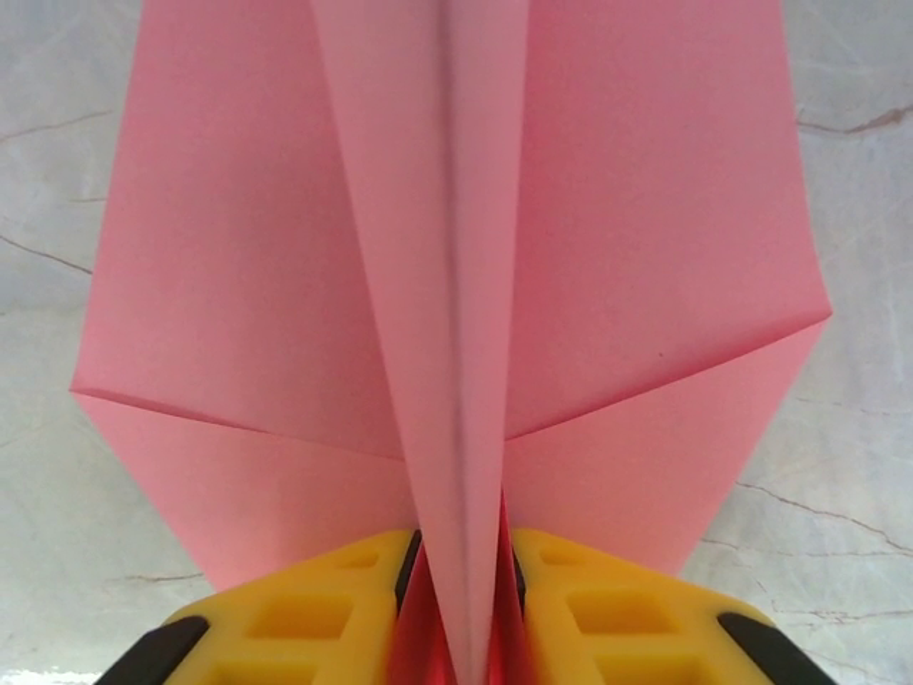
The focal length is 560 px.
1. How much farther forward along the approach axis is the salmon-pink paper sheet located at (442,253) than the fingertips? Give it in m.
0.010 m
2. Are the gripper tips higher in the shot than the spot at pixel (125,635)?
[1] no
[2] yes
[2]
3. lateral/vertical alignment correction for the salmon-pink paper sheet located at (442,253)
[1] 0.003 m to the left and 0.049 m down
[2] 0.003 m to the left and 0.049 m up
[2]
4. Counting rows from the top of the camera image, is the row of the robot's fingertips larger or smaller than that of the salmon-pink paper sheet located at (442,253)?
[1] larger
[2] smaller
[1]
